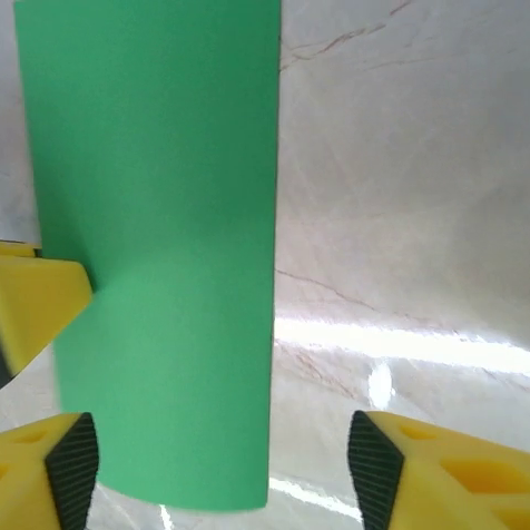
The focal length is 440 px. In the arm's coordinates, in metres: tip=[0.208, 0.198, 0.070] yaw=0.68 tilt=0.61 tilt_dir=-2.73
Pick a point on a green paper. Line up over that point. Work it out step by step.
Green paper: at (151, 94)
Going straight down, the gripper lands at: (328, 326)
Offset right in the image ≈ -0.065 m
Offset up in the image ≈ 0.073 m
Image right, in the arm's axes = (cos(yaw), sin(yaw)) = (cos(0.68), sin(0.68)) = (0.778, 0.629)
Image up, in the arm's axes = (-sin(yaw), cos(yaw)) = (-0.629, 0.778)
Move = offset right · image right + offset up · image up = -0.065 · (0.778, 0.629) + 0.073 · (-0.629, 0.778) = (-0.096, 0.016) m
Target = tip + move = (0.208, 0.198) + (-0.096, 0.016) = (0.112, 0.214) m
Distance to move = √((-0.096)² + 0.016²) = 0.097 m
Lined up before moving (within 0.02 m)? 0.097 ≥ 0.02, so no
